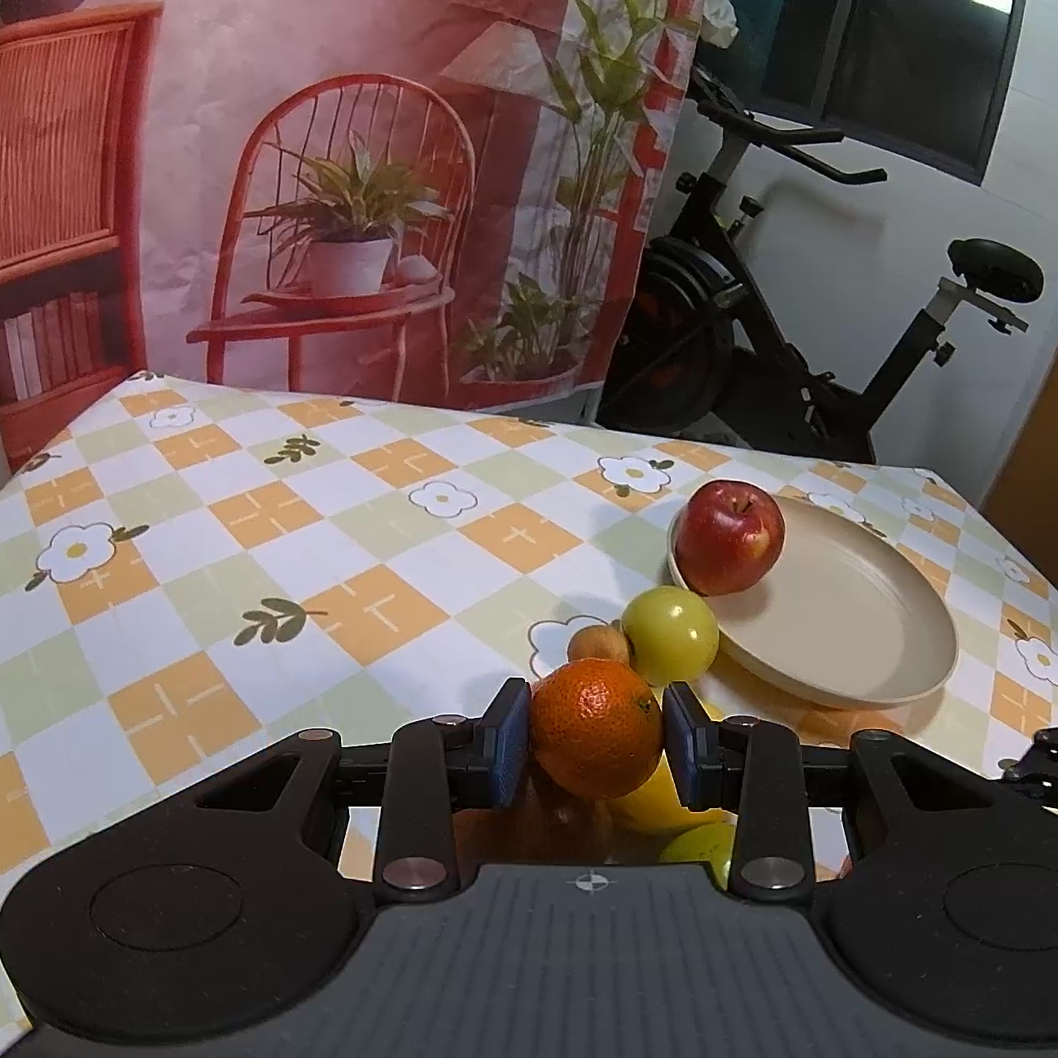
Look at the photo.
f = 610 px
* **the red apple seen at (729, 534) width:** 60 mm
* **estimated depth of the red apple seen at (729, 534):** 314 mm
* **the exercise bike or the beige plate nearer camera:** The beige plate
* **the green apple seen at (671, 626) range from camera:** 267 mm
